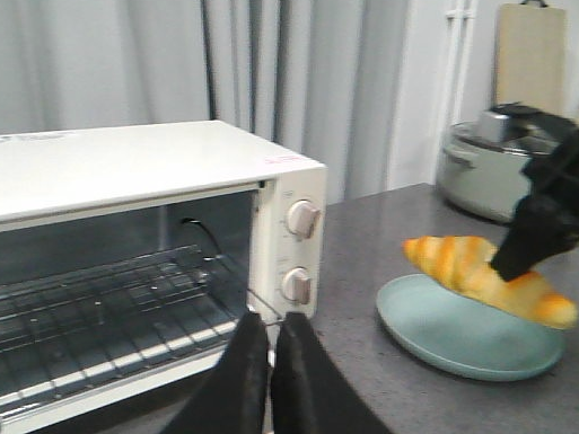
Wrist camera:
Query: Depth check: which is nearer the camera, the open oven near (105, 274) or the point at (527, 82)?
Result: the open oven near (105, 274)
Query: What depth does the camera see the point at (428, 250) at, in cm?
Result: approx. 52.5 centimetres
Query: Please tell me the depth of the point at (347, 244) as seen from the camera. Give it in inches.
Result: approx. 33.8 inches
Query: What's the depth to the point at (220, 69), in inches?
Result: approx. 30.7 inches
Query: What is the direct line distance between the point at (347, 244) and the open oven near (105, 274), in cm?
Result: approx. 37.6 centimetres
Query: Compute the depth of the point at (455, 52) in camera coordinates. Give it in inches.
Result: approx. 42.8 inches
